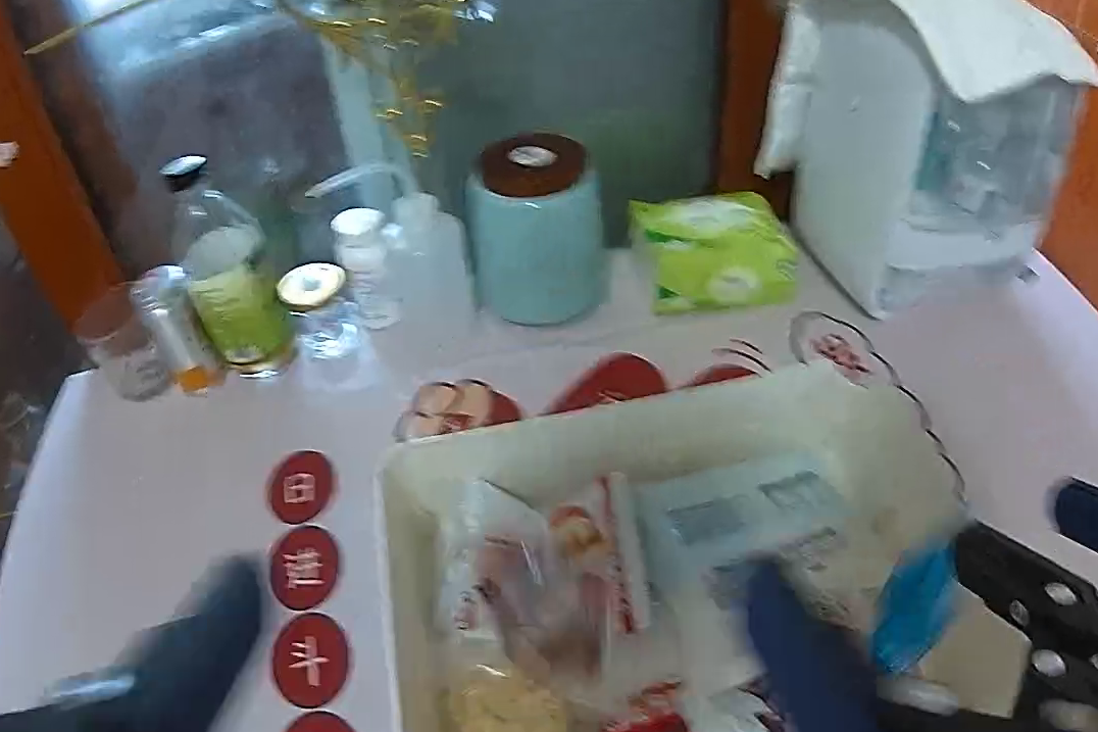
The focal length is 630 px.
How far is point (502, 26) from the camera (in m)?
0.443
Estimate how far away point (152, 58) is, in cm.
38.8
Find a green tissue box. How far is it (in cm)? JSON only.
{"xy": [709, 251], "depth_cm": 47.3}
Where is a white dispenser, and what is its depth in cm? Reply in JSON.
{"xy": [920, 139], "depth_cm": 33.9}
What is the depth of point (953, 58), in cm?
28.5
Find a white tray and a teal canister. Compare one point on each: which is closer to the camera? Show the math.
White tray: pixel (403, 679), depth ≈ 26.4 cm
Teal canister: pixel (532, 231), depth ≈ 45.0 cm
Depths: 26.4 < 45.0
Closer: white tray
